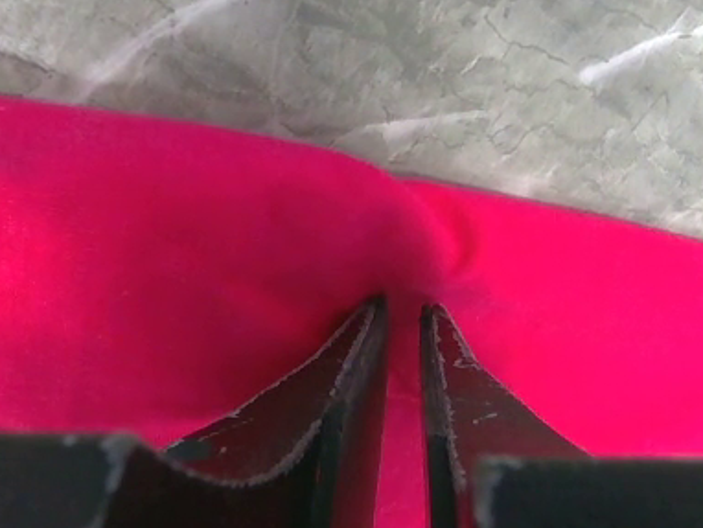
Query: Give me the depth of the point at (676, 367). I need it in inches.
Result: about 7.3 inches
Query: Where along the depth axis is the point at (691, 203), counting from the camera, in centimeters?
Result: about 16.5 centimeters
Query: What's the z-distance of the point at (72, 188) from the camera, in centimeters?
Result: about 12.5 centimeters
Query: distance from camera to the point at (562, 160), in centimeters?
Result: about 15.0 centimeters
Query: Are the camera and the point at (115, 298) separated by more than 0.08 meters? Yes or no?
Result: yes
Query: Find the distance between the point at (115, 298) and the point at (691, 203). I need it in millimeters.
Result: about 129 millimeters
